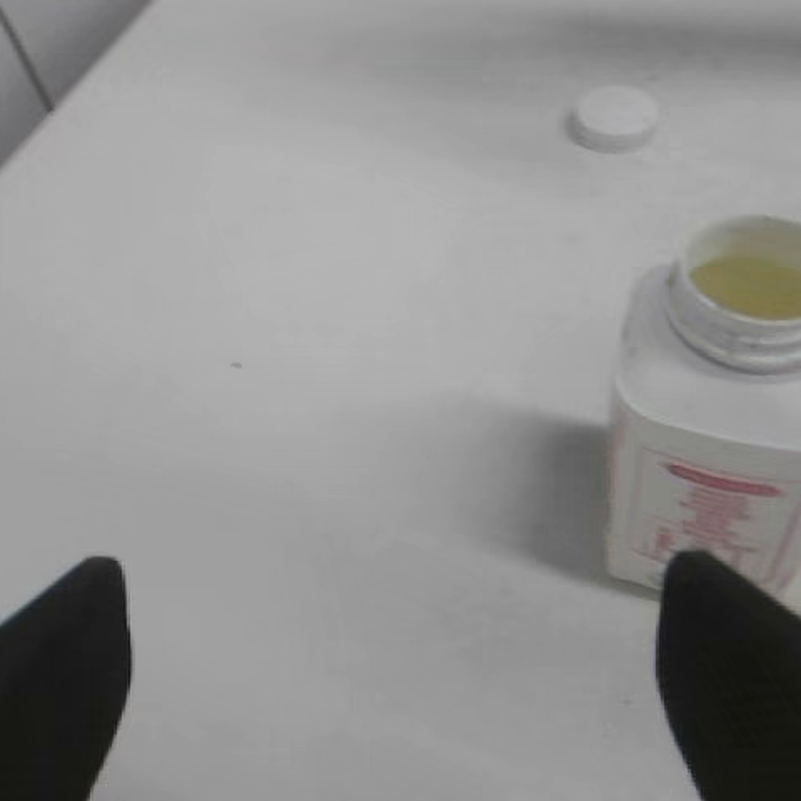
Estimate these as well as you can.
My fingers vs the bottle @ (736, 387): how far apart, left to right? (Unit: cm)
right 8.2 centimeters

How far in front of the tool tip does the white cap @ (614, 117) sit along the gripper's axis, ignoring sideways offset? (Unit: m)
0.339 meters

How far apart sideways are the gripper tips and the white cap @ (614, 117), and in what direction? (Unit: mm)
right 116 millimeters

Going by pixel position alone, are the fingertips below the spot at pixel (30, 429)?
yes

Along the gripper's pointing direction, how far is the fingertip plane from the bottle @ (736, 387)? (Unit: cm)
8.3 centimeters

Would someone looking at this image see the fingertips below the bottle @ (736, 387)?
yes

